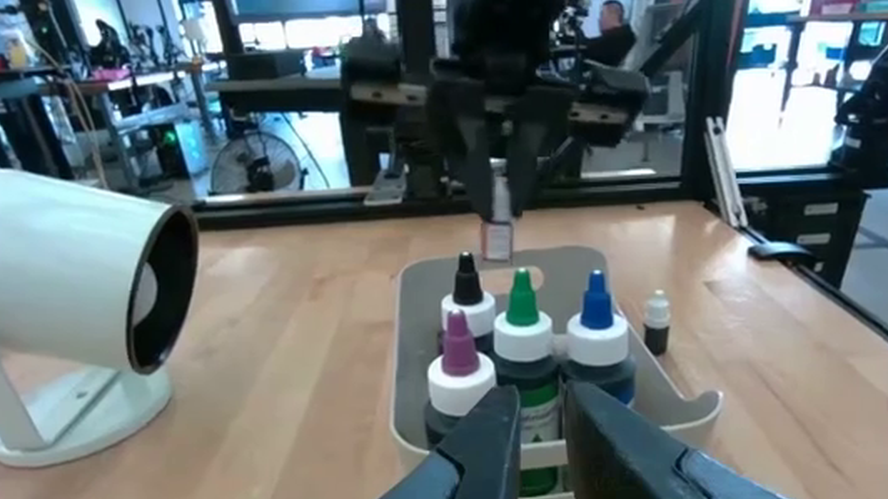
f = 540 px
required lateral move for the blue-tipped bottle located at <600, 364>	Right
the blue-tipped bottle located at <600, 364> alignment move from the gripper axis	Right by 4 cm and down by 5 cm
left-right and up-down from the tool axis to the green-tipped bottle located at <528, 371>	Right by 1 cm and down by 5 cm
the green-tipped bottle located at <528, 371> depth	24 cm
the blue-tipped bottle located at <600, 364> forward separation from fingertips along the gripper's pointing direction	12 cm
